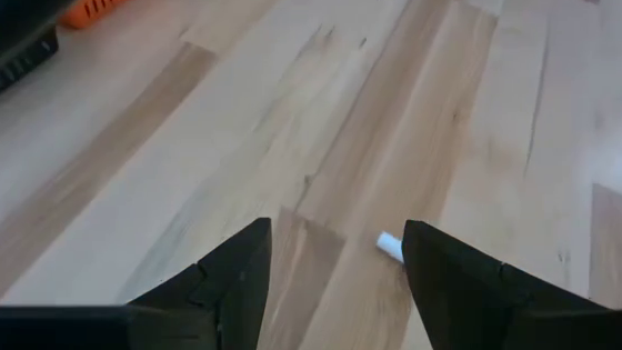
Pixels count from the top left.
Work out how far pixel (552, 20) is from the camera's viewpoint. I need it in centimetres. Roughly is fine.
about 33 centimetres
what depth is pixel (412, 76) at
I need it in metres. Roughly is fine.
about 0.27 metres
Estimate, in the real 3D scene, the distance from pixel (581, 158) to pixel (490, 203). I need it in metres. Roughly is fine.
about 0.09 metres
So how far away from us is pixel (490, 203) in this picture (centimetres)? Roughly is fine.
about 22 centimetres
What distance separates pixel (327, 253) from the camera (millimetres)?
about 191 millimetres
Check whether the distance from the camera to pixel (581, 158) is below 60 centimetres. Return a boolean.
true
